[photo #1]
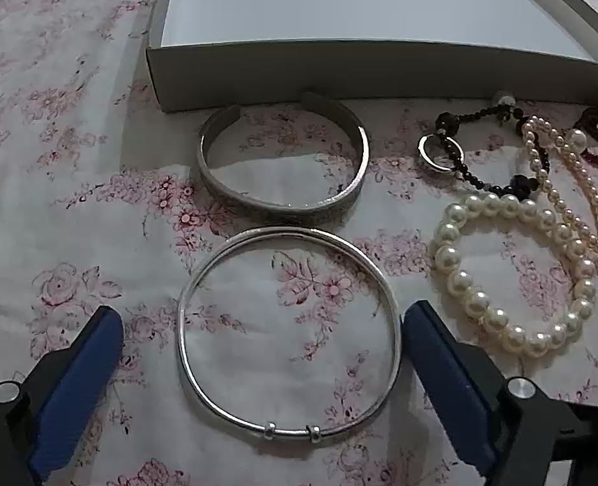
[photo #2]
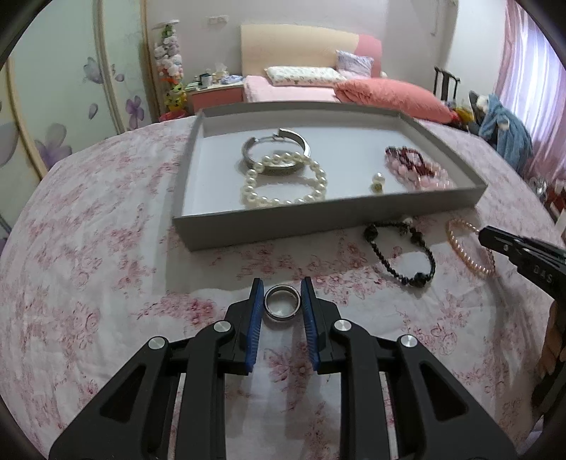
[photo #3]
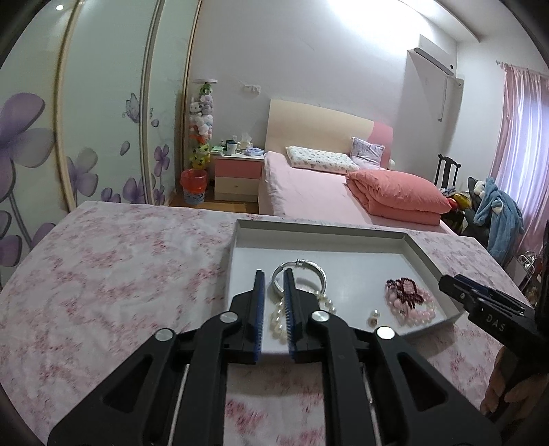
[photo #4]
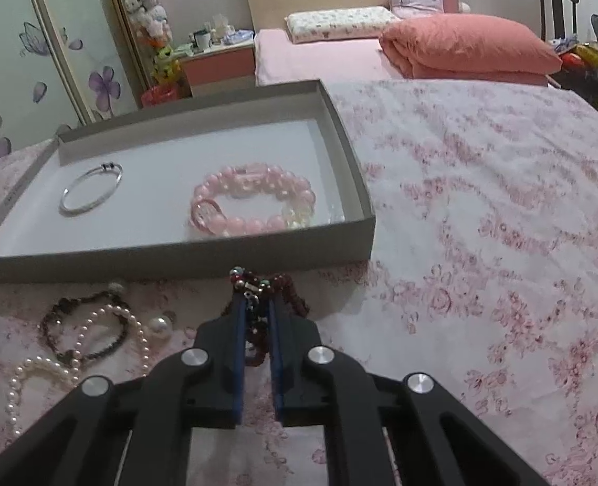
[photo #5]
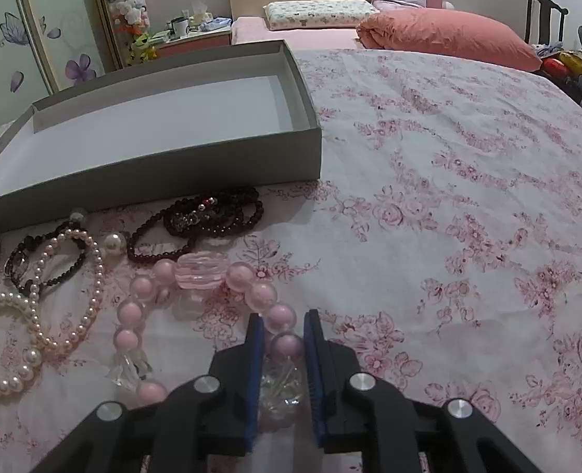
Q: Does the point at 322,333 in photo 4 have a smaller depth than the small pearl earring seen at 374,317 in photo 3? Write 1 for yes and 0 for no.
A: 1
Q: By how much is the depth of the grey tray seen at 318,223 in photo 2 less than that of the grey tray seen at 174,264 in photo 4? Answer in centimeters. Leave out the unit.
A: 2.5
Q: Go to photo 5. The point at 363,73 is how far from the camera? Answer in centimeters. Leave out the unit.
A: 31.0
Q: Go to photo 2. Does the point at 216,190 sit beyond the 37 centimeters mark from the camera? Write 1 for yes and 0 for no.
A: 0
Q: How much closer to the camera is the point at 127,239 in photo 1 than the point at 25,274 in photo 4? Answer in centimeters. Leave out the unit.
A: 4.9
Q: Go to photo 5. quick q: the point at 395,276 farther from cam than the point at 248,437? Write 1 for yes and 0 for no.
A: 1
